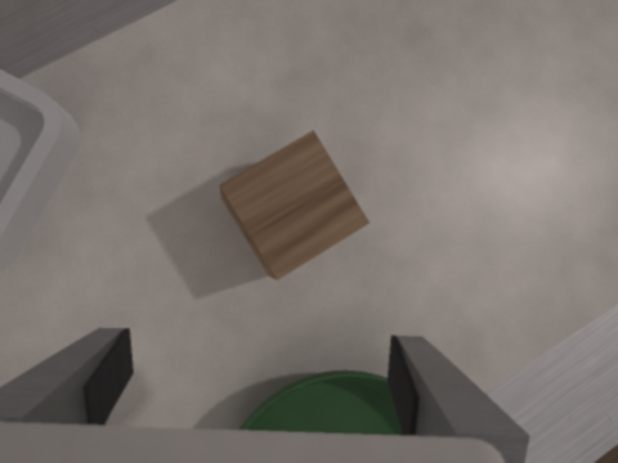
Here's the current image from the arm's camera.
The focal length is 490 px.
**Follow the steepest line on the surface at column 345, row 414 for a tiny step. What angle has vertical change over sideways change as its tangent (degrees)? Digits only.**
0

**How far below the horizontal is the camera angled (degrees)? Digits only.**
80

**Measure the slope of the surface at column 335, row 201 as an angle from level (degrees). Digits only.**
0

